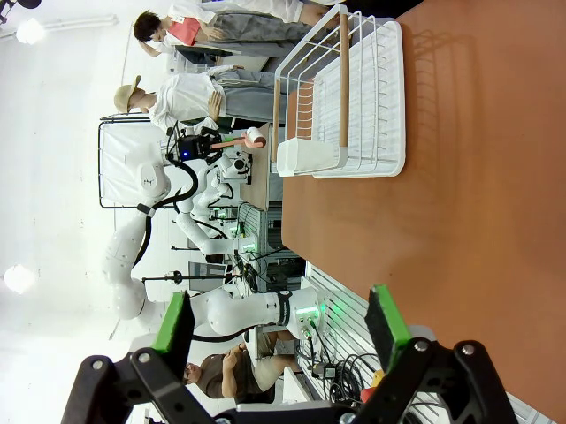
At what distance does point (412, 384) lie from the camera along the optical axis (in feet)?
0.26

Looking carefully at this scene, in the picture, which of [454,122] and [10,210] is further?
[10,210]

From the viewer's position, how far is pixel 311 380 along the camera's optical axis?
1.15m

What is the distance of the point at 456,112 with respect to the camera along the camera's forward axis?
1.396 ft

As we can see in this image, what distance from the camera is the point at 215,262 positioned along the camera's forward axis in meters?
3.07

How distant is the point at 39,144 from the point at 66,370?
2492mm

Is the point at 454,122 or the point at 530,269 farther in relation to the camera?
the point at 454,122

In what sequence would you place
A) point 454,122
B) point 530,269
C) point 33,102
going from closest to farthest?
1. point 530,269
2. point 454,122
3. point 33,102

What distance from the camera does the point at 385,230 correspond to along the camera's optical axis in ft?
2.03

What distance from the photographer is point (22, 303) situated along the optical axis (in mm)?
2837

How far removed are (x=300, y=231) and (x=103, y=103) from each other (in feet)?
9.85

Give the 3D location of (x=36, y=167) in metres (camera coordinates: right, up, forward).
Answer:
(-2.739, 0.565, 2.773)

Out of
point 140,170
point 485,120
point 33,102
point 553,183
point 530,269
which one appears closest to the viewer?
point 553,183

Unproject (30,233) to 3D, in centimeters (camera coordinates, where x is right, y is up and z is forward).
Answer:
(-286.8, -17.4, 282.3)

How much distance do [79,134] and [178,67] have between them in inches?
51.18

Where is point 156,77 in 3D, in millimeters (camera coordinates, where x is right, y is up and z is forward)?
(-1383, 1531, 3055)

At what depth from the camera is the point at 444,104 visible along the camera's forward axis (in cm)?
45.1

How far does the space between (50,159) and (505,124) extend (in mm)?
3814

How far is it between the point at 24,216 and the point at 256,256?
277.4 centimetres

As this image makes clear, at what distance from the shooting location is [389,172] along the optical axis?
22.83 inches

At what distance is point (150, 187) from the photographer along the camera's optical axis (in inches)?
36.96

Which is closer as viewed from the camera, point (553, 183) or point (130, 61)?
point (553, 183)

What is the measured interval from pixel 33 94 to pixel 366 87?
3801 millimetres
